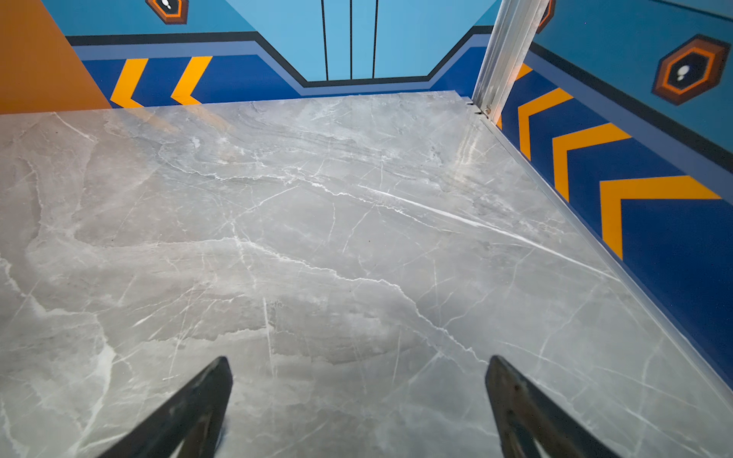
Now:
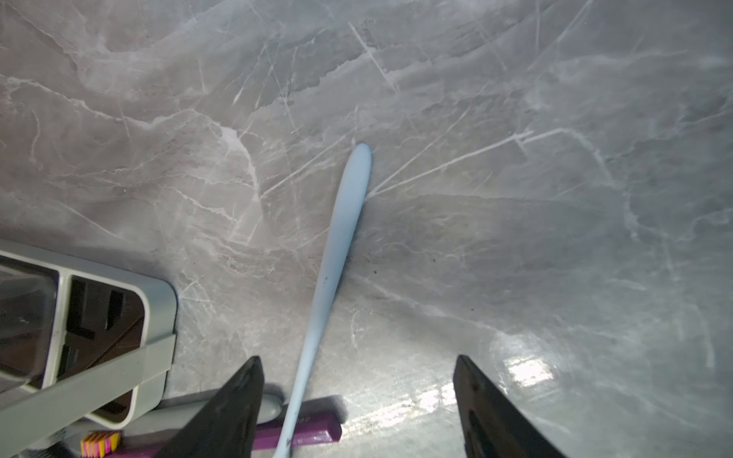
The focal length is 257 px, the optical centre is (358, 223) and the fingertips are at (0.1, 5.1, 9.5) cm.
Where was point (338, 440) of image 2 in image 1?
out of view
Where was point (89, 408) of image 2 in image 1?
out of view
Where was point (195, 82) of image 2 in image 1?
[118, 292]
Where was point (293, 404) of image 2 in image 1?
out of view
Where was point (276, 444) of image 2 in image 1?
out of view
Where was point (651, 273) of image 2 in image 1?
out of view
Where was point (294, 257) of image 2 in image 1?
out of view
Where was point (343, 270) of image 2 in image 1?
out of view
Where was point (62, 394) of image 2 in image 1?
out of view
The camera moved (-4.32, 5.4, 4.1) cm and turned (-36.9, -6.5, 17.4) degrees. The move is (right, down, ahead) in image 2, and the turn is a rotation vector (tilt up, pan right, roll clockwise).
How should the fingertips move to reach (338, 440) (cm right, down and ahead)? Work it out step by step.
Match in image 1: out of view, so can't triangulate
Depth ≈ 13.8 cm
Right of the camera ≈ -1.1 cm
Down from the camera ≈ 10.9 cm
Offset = (right, down, depth) − fingertips = (-1.1, 10.9, 13.8) − (0.1, 5.1, 9.5) = (-1.2, 5.8, 4.3) cm
Between the fingers? no
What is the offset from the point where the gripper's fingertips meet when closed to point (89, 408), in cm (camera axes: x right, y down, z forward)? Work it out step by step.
Match in image 1: out of view, so can't triangulate
Depth ≈ 12.7 cm
Right of the camera ≈ -13.3 cm
Down from the camera ≈ 8.5 cm
Offset = (right, down, depth) − fingertips = (-13.3, 8.5, 12.7) − (0.1, 5.1, 9.5) = (-13.4, 3.4, 3.2) cm
Between the fingers? no
